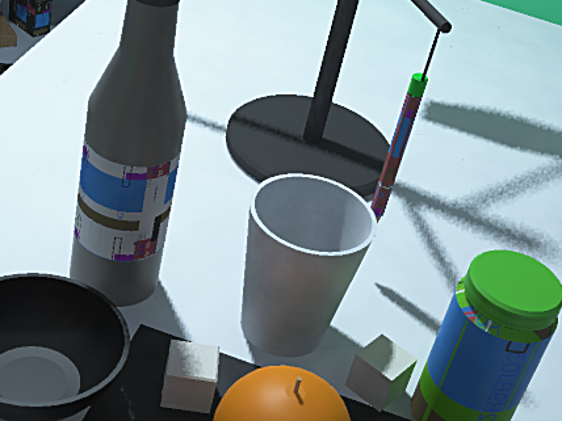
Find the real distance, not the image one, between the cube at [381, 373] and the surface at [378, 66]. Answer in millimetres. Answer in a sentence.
The vector from the cube at [381, 373] to the surface at [378, 66] has a length of 456 mm.
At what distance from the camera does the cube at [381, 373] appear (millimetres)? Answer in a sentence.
The z-distance from the camera to the cube at [381, 373] is 652 mm.
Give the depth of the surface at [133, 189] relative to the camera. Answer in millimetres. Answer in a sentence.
The estimated depth of the surface at [133, 189] from the camera is 635 mm.
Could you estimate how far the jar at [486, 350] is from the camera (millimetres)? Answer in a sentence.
The distance between the lens and the jar at [486, 350] is 595 mm.
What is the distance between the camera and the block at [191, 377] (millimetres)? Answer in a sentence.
From where the picture was taken, the block at [191, 377] is about 617 mm away.
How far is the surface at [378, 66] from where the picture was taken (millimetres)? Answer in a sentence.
Relative to the camera, the surface at [378, 66] sits at a depth of 1036 mm.
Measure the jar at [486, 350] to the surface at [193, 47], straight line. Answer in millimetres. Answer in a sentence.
The distance from the jar at [486, 350] to the surface at [193, 47] is 500 mm.
